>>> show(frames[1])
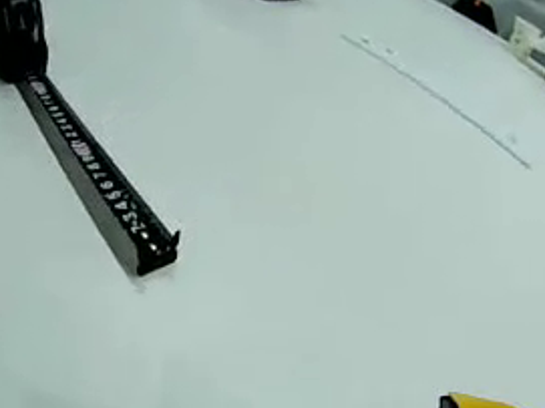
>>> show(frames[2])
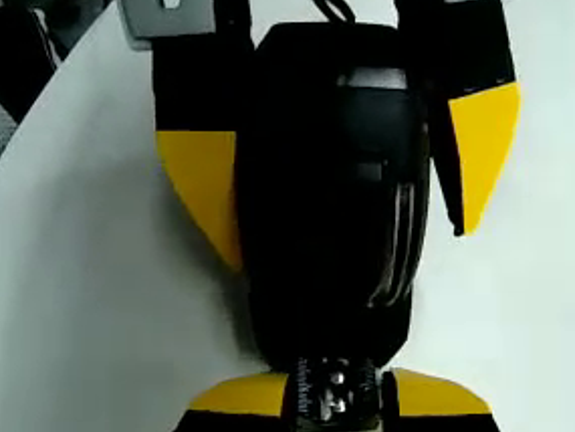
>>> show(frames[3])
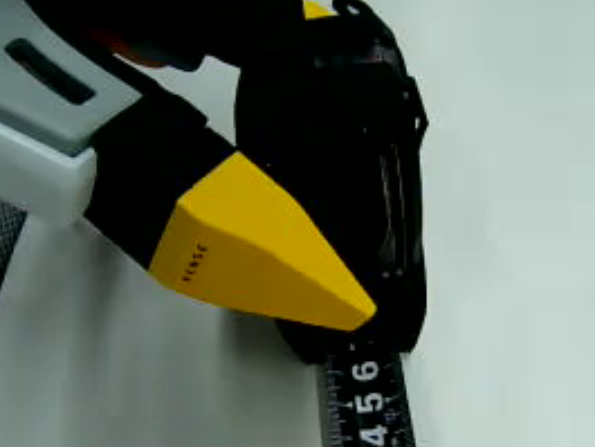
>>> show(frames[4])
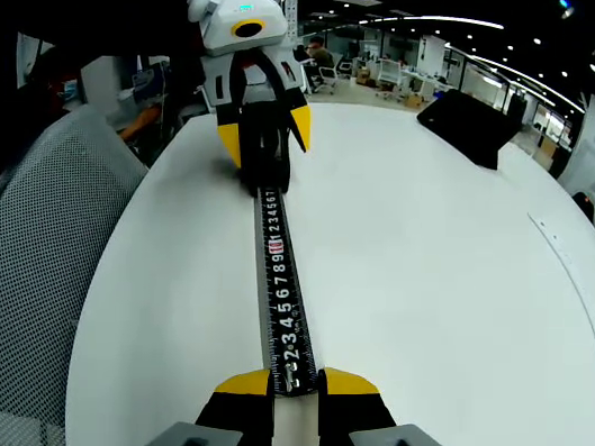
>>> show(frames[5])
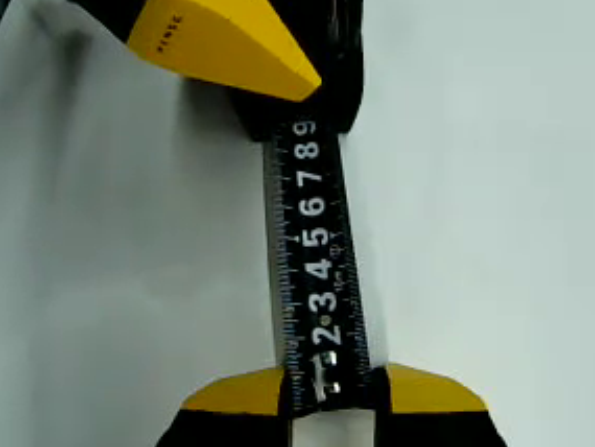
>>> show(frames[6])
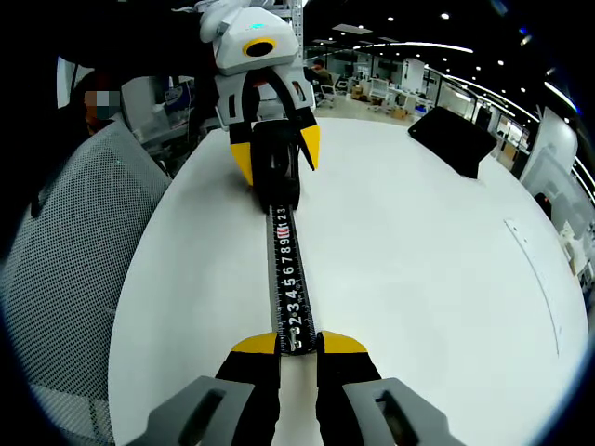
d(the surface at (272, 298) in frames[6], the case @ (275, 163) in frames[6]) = 0.126 meters
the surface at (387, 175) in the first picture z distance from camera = 0.315 meters
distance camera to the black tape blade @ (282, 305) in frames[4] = 0.137 meters
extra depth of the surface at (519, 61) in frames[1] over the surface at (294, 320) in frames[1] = 0.453 meters
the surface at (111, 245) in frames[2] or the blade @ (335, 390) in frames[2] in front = the blade @ (335, 390) in frames[2]
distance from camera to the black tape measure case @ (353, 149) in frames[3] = 0.119 meters
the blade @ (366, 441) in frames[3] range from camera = 0.111 meters
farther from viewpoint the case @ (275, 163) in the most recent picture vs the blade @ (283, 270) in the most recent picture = the case
